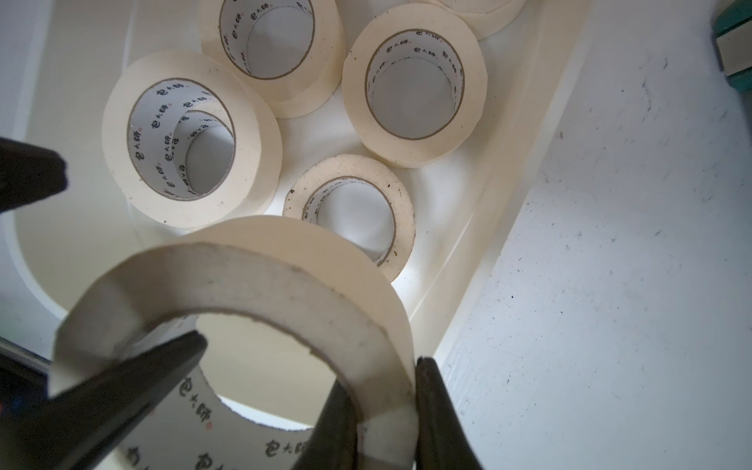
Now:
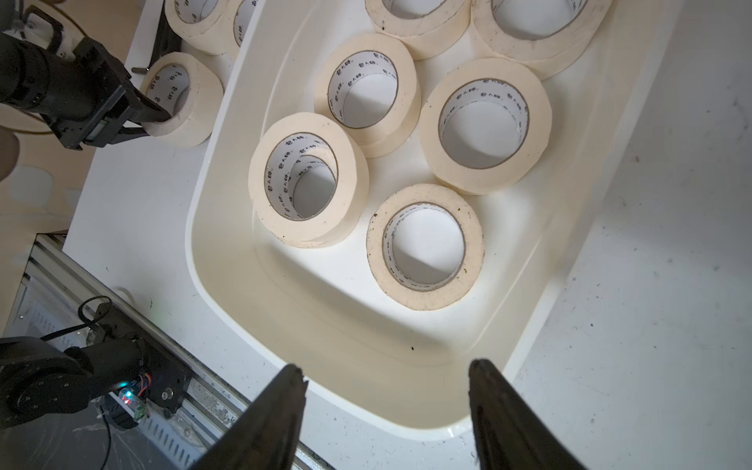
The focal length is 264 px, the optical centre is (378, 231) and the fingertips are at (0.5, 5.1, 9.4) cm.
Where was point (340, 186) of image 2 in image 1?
[239, 156]
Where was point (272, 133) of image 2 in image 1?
[132, 77]
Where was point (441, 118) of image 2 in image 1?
[369, 75]
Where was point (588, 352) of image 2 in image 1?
[508, 321]
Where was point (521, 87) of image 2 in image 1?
[458, 45]
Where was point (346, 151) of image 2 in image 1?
[245, 109]
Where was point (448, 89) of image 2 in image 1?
[376, 38]
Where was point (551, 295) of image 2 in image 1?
[482, 273]
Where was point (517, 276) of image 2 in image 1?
[449, 254]
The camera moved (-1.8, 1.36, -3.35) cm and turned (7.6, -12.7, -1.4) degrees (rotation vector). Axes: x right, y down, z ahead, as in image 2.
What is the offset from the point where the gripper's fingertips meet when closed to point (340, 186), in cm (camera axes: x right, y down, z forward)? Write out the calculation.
In image 1: (239, 156)
Lens distortion: small
Corrected for the turn = (239, 156) rotated by (-7.6, 12.7, 1.4) degrees = (311, 195)
Parallax in x = 311 − 340 = -29 px
Pixels from centre = 311 − 378 = -67 px
Depth = (focal length × move right − pixels from centre × move ahead) / parallax = (264 × (-1.8) − (-67) × (-3.35)) / (-29) = (-475.2 − 224.45) / (-29) = -699.65 / (-29) = 24.1 cm
Right of the camera ≈ -3.4 cm
Down from the camera ≈ -3.8 cm
From the fingertips = (right, down, depth) − fingertips = (-3.4, -3.8, 24.1) − (0.5, 5.1, 9.4) = (-3.9, -8.9, 14.7) cm
If I closed now, would that point be between the fingertips? no
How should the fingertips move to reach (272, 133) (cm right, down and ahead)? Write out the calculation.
In image 1: (132, 77)
Lens distortion: small
Corrected for the turn = (132, 77) rotated by (-7.6, 12.7, 1.4) degrees = (237, 135)
Parallax in x = 237 − 272 = -35 px
Pixels from centre = 237 − 378 = -141 px
Depth = (focal length × move right − pixels from centre × move ahead) / parallax = (264 × (-1.8) − (-141) × (-3.35)) / (-35) = (-475.2 − 472.35) / (-35) = -947.55 / (-35) = 27.1 cm
Right of the camera ≈ -10.9 cm
Down from the camera ≈ -9.4 cm
From the fingertips = (right, down, depth) − fingertips = (-10.9, -9.4, 27.1) − (0.5, 5.1, 9.4) = (-11.4, -14.5, 17.7) cm
If I closed now, would that point be between the fingertips? no
